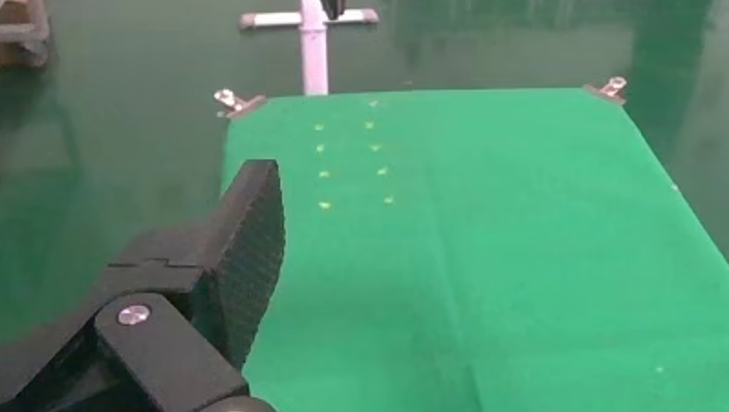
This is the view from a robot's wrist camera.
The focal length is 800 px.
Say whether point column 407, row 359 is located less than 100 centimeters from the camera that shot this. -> Yes
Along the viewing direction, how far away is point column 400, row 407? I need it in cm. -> Close to 81.7 centimeters.
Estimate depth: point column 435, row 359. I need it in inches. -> About 33.8 inches.
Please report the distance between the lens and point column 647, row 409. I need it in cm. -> 76.3 centimeters, roughly.
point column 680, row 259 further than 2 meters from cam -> No
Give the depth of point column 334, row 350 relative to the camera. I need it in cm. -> It's 89.4 centimeters away.
